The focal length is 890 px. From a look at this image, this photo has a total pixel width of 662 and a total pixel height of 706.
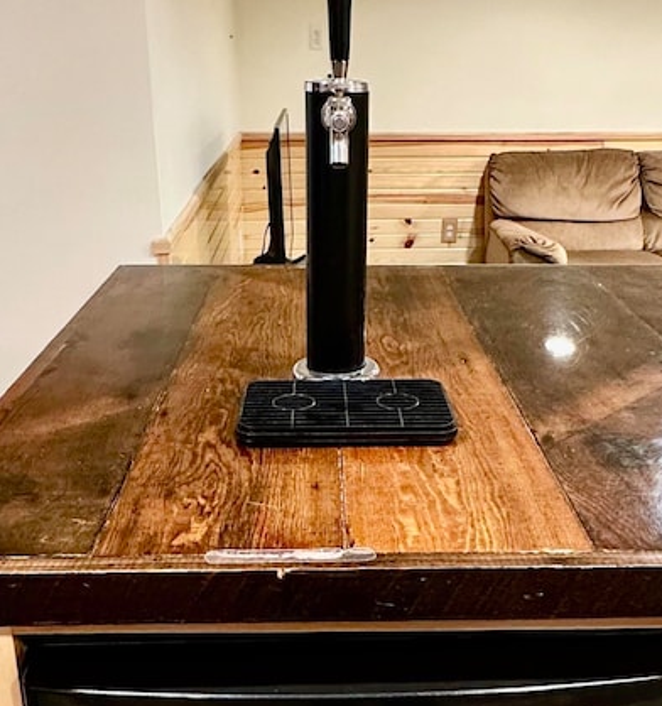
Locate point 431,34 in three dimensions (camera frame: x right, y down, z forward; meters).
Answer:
(0.48, -1.53, 4.40)

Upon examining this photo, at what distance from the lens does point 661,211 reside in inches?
165

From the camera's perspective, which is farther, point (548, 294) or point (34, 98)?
point (34, 98)

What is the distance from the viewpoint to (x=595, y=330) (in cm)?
125

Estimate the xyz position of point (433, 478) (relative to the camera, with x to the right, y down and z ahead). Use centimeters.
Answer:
(9, 12, 82)

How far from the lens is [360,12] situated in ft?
14.3

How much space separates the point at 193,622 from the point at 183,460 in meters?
0.20

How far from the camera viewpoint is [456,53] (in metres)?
4.43

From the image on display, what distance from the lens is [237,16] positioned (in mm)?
4302

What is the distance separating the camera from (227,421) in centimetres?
95

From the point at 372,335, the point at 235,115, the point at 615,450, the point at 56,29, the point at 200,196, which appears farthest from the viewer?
the point at 235,115

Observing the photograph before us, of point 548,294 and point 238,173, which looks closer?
point 548,294

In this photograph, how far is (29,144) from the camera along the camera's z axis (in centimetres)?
203

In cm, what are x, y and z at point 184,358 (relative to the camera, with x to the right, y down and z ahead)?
(-19, 1, 114)

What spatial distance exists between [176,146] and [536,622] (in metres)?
1.88

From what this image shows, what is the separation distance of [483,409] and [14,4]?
1.52m

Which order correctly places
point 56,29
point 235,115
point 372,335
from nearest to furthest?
point 372,335 < point 56,29 < point 235,115

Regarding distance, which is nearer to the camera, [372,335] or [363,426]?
[363,426]

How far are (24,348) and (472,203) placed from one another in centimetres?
290

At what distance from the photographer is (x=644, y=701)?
0.74 meters

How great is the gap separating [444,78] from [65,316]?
113 inches

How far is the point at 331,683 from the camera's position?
28.4 inches

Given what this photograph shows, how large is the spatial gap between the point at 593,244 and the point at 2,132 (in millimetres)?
2849
